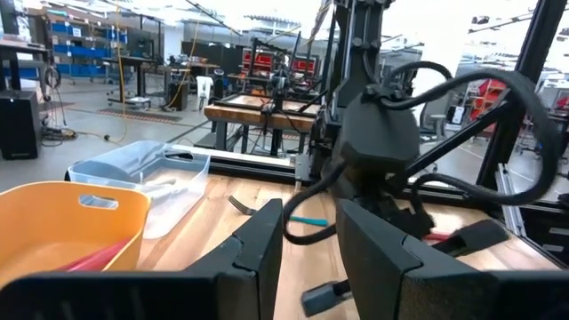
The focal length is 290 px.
How much distance separates the camera from the point at (366,247), in mm? -> 77 mm
how far away is the point at (265,20) from the camera in this shot
Report lengths in mm. -> 4830 mm
Which would the camera see as farther away: the point at (489,256) or the point at (393,140)? -> the point at (489,256)
In three-dimensional space, how far apart are the point at (366,247) and the point at (463,196), in mm? -> 688 mm
How far away from the viewer does the point at (493,126) sit, in mm? -> 628 mm
